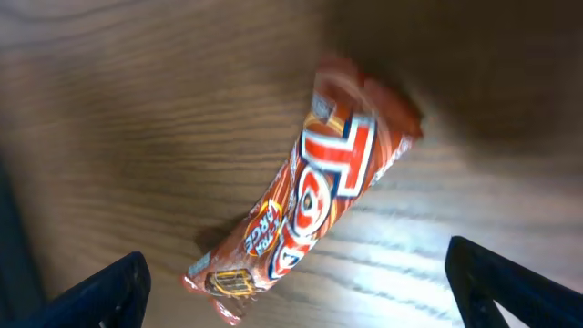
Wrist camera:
checking depth order, pixel 75,210 or pixel 412,210 nearer the camera? Format: JSON
Answer: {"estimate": "pixel 412,210"}
checking depth order, pixel 131,230 or the candy bar near 310,210 nearer the camera? Format: JSON
Answer: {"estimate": "candy bar near 310,210"}
Is pixel 551,126 at less than 50 millimeters from the camera? Format: JSON
Answer: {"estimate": false}
